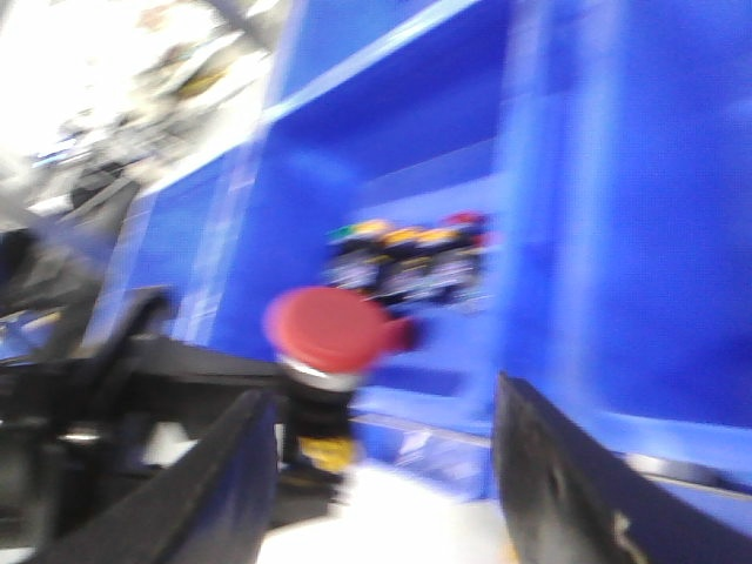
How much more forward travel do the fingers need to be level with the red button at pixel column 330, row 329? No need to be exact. 0.06 m in the pointing direction.
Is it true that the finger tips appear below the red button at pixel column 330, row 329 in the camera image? Yes.
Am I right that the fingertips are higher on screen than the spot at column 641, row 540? Yes.
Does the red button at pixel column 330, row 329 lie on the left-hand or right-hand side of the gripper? Confirmed: left.
